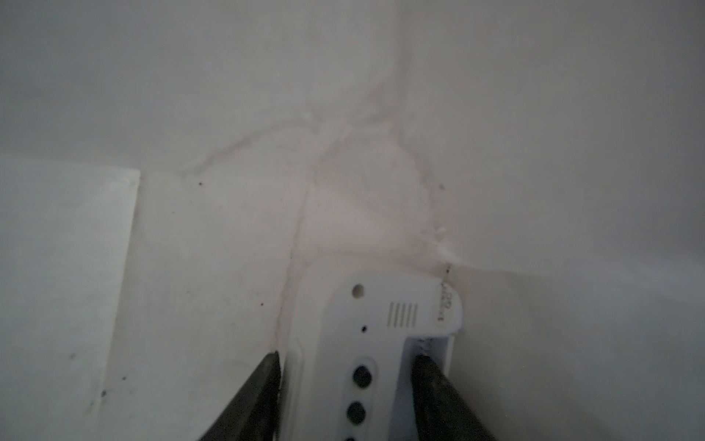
Am I to the right of the white alarm clock @ (x=382, y=316), meaning I should slide left? Answer yes or no.
no
Point the gripper at the white alarm clock @ (x=382, y=316): going by the camera picture, up or down?
up
